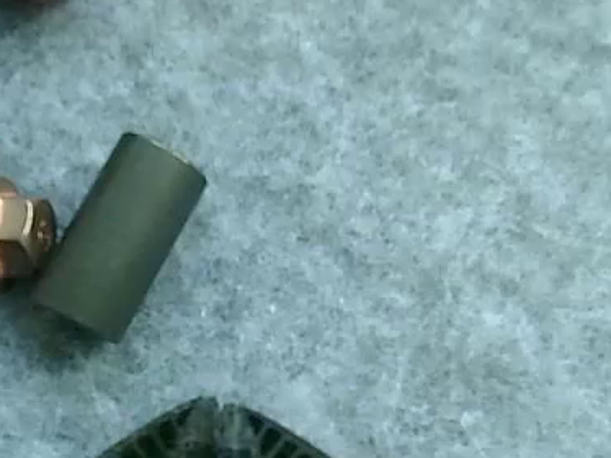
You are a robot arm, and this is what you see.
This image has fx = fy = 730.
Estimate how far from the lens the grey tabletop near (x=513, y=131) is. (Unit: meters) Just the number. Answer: 0.14
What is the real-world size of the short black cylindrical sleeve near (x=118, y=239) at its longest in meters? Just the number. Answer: 0.03
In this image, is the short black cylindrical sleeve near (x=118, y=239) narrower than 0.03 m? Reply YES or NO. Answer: YES.
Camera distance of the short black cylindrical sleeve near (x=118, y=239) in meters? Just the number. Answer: 0.12
